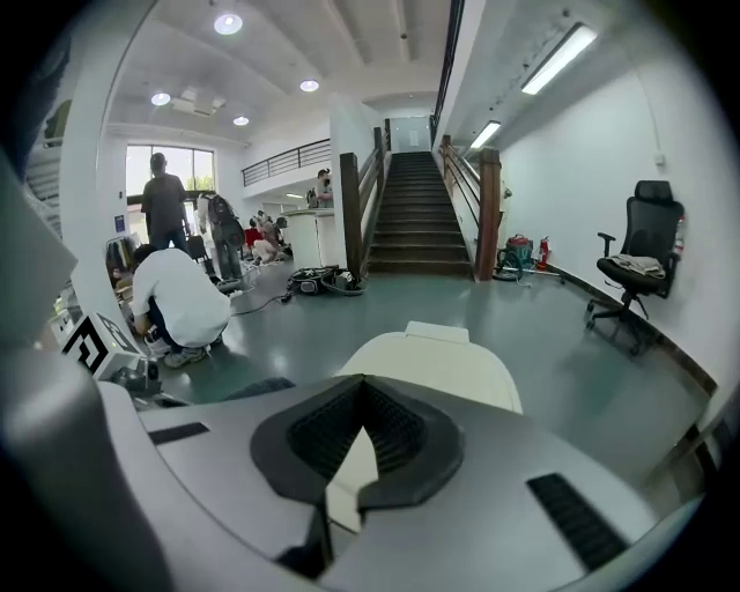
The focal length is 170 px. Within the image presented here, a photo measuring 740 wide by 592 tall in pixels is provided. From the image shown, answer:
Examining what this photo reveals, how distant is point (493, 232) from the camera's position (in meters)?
1.42

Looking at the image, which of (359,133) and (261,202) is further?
(261,202)

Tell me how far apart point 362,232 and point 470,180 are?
5.311ft

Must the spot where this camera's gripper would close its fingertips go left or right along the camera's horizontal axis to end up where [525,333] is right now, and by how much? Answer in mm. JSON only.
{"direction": "right", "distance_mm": 906}

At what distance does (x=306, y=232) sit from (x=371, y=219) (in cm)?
113.8

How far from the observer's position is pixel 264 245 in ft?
10.68

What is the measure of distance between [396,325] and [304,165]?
695.9cm

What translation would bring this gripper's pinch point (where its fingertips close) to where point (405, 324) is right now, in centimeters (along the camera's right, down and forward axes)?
(22.4, 14.5, 91.2)

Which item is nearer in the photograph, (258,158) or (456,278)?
(456,278)

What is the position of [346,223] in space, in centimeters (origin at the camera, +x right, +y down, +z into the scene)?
(-23.5, -70.3, 174.2)

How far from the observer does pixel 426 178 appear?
10.477 feet

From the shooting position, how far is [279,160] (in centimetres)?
546.6

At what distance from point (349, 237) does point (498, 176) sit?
158.9 cm

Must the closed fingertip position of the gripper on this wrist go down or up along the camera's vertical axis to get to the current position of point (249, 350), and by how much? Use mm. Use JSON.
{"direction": "down", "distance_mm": 274}

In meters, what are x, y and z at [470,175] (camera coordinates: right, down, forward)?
(1.315, -1.510, 1.838)

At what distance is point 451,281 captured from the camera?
1643 millimetres

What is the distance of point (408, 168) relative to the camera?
12.141ft

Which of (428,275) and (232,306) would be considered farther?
(428,275)

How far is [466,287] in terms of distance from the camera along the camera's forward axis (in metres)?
1.49

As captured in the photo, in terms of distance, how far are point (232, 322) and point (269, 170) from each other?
7513mm

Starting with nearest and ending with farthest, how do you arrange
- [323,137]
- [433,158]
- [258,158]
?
[433,158], [323,137], [258,158]

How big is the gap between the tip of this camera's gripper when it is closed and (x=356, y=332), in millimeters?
883

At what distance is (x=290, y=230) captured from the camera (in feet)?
5.55

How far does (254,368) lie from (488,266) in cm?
202.8

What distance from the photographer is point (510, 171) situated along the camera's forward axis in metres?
2.46

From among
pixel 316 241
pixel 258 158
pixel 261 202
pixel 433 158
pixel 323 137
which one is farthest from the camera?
pixel 261 202

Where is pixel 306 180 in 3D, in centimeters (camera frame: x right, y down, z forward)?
(-229.3, -409.2, 565.7)
